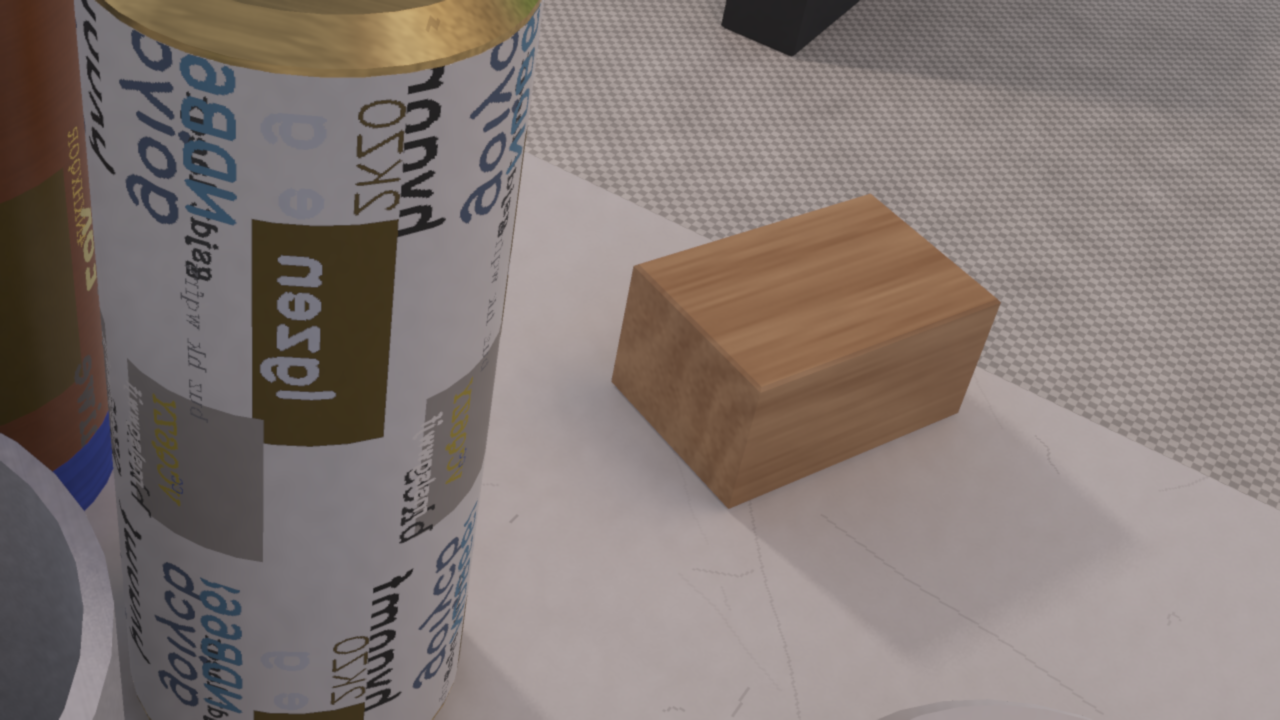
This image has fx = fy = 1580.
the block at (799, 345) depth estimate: 298 millimetres
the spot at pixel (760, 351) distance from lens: 294 millimetres
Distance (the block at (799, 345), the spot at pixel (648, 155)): 1382 millimetres
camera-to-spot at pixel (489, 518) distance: 296 millimetres
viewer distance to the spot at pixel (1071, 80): 1937 millimetres
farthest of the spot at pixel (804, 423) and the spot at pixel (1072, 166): The spot at pixel (1072, 166)
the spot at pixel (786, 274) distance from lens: 314 millimetres
